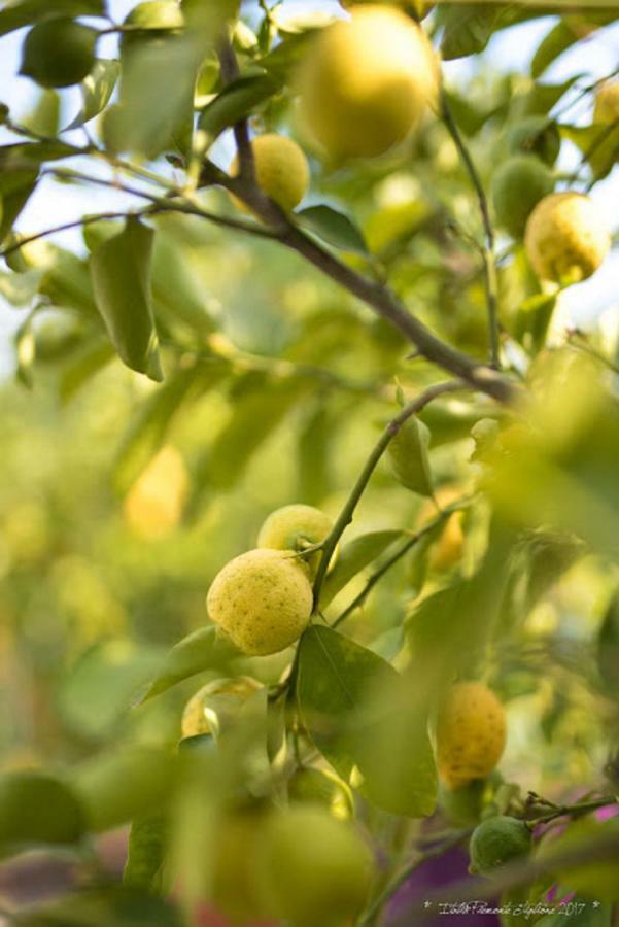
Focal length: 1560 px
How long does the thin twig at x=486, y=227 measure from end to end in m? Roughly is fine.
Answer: about 0.15 meters
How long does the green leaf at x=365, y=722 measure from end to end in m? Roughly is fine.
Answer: about 0.10 meters
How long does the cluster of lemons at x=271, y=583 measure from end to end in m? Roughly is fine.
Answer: about 0.07 meters
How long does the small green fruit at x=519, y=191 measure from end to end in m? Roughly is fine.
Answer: about 0.04 meters
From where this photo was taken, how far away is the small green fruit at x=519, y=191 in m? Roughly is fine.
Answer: about 0.84 meters
